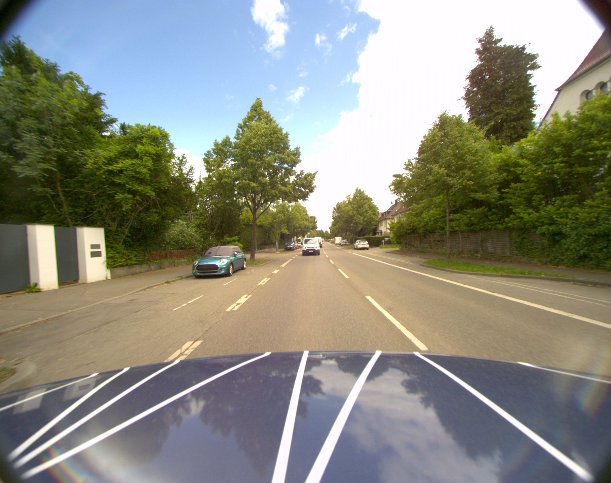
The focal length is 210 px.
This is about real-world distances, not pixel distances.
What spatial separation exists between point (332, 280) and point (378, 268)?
14.4ft

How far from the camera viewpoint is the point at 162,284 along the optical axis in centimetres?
870

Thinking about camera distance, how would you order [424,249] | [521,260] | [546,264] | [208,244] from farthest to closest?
1. [424,249]
2. [208,244]
3. [521,260]
4. [546,264]

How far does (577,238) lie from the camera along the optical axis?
26.9 ft

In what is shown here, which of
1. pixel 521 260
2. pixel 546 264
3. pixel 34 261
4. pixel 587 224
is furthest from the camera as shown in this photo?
pixel 521 260

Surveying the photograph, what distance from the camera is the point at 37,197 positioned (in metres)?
7.79

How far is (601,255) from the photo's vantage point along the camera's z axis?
765 centimetres

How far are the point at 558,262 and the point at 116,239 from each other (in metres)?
19.0

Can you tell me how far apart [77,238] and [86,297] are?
2.86 m

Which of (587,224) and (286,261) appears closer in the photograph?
(587,224)

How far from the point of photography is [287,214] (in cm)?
3092

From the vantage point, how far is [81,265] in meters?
8.13

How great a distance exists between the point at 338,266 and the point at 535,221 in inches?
374

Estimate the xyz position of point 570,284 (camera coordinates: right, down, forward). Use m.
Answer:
(8.70, 1.35, 7.07)

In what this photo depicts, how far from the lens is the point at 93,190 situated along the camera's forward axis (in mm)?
8691

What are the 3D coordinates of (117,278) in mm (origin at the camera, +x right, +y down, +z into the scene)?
(-8341, 1523, 9437)

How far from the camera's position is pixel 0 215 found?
332 inches

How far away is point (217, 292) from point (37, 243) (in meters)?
5.69

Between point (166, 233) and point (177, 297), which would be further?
point (166, 233)

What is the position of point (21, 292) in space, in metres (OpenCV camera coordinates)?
(-8.62, 1.47, 6.49)

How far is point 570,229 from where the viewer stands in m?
8.26

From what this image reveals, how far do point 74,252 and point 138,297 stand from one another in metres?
3.57
